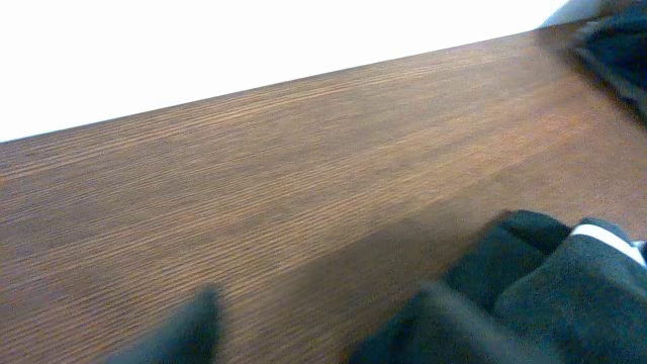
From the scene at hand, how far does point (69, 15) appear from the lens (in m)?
0.165

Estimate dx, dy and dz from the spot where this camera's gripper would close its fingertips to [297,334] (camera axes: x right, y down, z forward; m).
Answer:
(-0.014, 0.048, 0.082)

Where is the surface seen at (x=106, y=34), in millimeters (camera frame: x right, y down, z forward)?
(-121, -82, 181)

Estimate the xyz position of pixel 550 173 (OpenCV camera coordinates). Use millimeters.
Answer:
(197, -8, 283)

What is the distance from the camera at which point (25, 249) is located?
0.573 feet

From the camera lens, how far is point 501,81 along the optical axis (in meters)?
0.345

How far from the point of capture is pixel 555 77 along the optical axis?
0.369m

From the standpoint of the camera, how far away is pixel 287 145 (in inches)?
9.67

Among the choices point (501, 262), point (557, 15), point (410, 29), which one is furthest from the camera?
point (557, 15)

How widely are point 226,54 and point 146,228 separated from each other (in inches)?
5.04

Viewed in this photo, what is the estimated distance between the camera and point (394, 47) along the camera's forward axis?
1.031ft

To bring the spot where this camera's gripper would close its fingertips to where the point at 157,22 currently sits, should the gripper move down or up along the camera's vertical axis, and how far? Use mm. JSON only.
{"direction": "up", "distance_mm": 127}

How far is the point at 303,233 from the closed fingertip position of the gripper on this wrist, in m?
0.116

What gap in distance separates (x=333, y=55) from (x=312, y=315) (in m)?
0.210

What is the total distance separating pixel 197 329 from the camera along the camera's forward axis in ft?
0.264

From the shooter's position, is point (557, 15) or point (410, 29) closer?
point (410, 29)

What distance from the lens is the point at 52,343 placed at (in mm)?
155

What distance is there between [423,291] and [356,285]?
1.64 inches

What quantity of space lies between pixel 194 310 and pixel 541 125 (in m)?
0.350

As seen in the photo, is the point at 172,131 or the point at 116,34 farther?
the point at 172,131

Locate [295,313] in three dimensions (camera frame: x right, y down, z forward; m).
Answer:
(-0.016, 0.073, 0.183)

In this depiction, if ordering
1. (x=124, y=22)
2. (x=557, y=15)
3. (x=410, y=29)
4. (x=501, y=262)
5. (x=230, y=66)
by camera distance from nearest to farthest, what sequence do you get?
(x=124, y=22)
(x=501, y=262)
(x=230, y=66)
(x=410, y=29)
(x=557, y=15)

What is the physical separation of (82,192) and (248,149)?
0.104 meters

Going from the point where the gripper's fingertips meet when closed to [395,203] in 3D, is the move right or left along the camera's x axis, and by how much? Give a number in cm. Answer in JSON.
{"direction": "right", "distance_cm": 5.2}

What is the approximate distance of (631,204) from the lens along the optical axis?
0.920ft

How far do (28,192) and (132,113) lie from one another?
7.8 cm

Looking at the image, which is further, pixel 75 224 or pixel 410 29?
pixel 410 29
